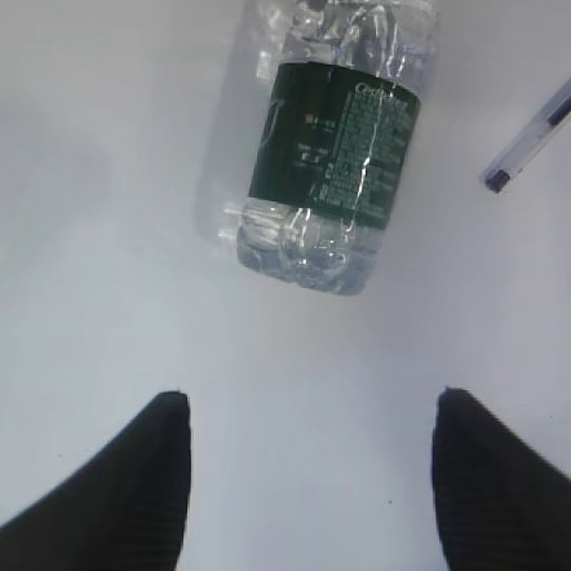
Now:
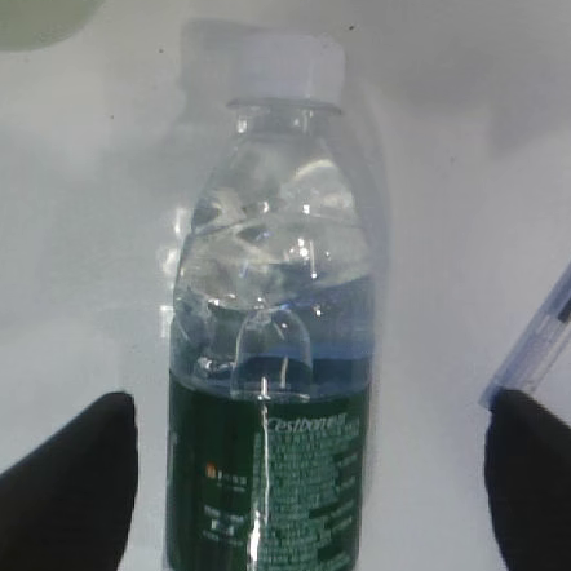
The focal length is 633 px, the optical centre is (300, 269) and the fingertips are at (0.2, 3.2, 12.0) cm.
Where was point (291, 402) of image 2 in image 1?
[376, 76]
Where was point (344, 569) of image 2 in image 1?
[380, 221]
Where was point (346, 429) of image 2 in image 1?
[404, 116]
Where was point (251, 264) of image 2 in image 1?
out of view
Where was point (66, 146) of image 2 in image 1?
out of view
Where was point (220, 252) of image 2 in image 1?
out of view
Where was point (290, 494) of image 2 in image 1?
[362, 141]
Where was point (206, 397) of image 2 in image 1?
[316, 65]
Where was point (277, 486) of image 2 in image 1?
[355, 133]
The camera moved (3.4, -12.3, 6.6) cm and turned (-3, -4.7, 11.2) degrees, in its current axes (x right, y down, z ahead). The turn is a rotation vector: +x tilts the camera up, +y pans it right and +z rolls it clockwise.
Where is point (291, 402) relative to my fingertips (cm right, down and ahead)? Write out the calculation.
Same point in image 1: (376, 76)
Lens distortion: small
With the camera's turn undone = (376, 76) rotated by (3, 4.7, -11.2) degrees = (387, 20)
Parallax in y = 20 − 402 = -382 px
Pixels from centre = 20 − 269 = -249 px
Depth = (focal length × move down − pixels from centre × move ahead) ÷ parallax = (633 × (-12.3) − (-249) × 6.6) ÷ (-382) = (-7785.9 − (-1643.4)) ÷ (-382) = -6142.5 ÷ (-382) = 16.1 cm
Right of the camera = (x − centre x) × depth ÷ focal length = (291 − 300) × 16.1 ÷ 633 = -0.2 cm
Down from the camera = (y − centre y) × depth ÷ focal length = (402 − 269) × 16.1 ÷ 633 = 3.4 cm
Offset = (right, down, depth) − fingertips = (-0.2, 3.4, 16.1) − (0.2, 3.2, 12.0) = (-0.4, 0.2, 4.1) cm
Between the fingers? no
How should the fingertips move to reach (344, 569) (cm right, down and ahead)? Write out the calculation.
Same point in image 1: (380, 221)
Lens distortion: small
With the camera's turn undone = (380, 221) rotated by (3, 4.7, -11.2) degrees = (419, 167)
Parallax in y = 167 − 569 = -402 px
Pixels from centre = 167 − 269 = -102 px
Depth = (focal length × move down − pixels from centre × move ahead) ÷ parallax = (633 × (-12.3) − (-102) × 6.6) ÷ (-402) = (-7785.9 − (-673.2)) ÷ (-402) = -7112.7 ÷ (-402) = 17.7 cm
Right of the camera = (x − centre x) × depth ÷ focal length = (344 − 300) × 17.7 ÷ 633 = 1.2 cm
Down from the camera = (y − centre y) × depth ÷ focal length = (569 − 269) × 17.7 ÷ 633 = 8.4 cm
Offset = (right, down, depth) − fingertips = (1.2, 8.4, 17.7) − (0.2, 3.2, 12.0) = (1.0, 5.2, 5.7) cm
Between the fingers? no
